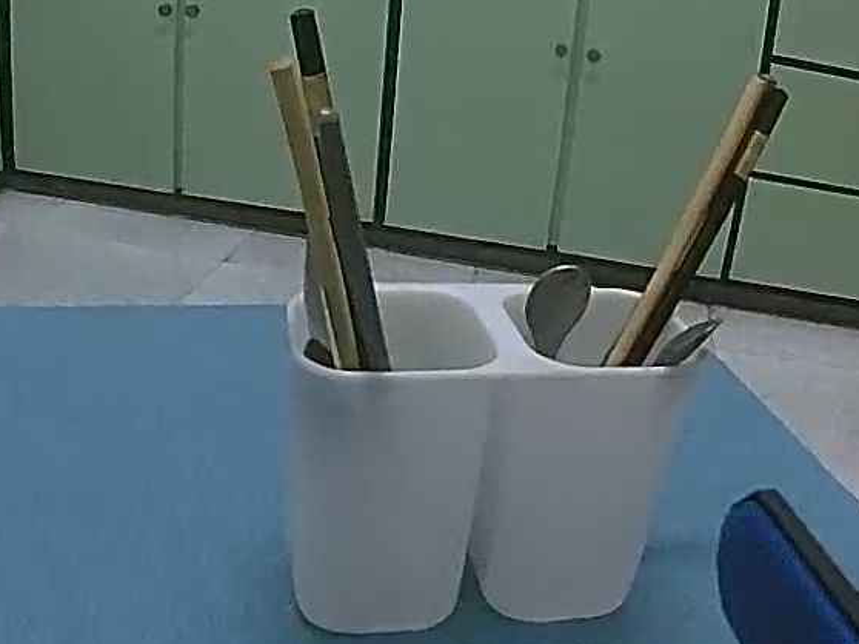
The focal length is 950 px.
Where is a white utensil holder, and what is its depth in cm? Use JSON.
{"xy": [390, 447], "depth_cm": 32.0}
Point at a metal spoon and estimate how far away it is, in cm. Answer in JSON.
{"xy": [553, 301], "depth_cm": 37.7}
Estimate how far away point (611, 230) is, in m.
1.876
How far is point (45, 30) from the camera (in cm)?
210.4
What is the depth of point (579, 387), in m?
0.319
